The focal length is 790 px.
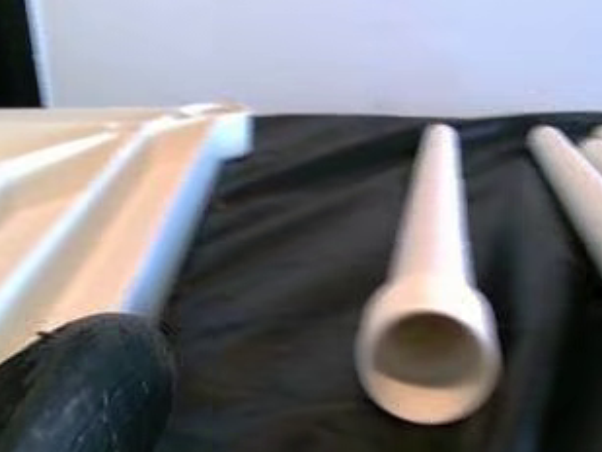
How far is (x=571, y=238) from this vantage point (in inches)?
16.13

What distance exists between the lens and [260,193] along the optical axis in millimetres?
511

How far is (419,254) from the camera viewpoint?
0.973ft

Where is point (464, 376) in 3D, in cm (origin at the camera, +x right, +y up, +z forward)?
(5.5, -5.0, 25.7)

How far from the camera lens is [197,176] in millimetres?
483

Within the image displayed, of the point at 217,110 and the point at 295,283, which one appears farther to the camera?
the point at 217,110

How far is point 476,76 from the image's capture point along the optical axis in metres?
0.790

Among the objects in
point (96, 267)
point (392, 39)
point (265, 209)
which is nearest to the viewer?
point (96, 267)

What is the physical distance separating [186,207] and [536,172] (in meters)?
0.259

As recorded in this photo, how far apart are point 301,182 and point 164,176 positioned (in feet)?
0.350

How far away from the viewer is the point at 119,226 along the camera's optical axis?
1.269 feet

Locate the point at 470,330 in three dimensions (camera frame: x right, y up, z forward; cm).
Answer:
(5.6, -3.4, 25.3)

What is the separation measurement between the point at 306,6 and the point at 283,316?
525mm

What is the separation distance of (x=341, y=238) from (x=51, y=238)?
0.492 ft

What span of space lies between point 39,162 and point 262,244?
0.171 m

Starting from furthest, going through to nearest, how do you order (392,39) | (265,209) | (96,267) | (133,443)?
(392,39) > (265,209) > (96,267) > (133,443)

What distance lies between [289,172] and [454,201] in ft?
0.586

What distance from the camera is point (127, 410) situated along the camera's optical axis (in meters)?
0.084

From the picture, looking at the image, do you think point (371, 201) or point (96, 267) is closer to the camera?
point (96, 267)

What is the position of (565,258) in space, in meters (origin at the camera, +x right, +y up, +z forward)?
(0.131, -0.016, 0.380)

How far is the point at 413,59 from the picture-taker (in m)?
0.790

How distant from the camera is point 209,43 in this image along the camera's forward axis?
2.632 ft
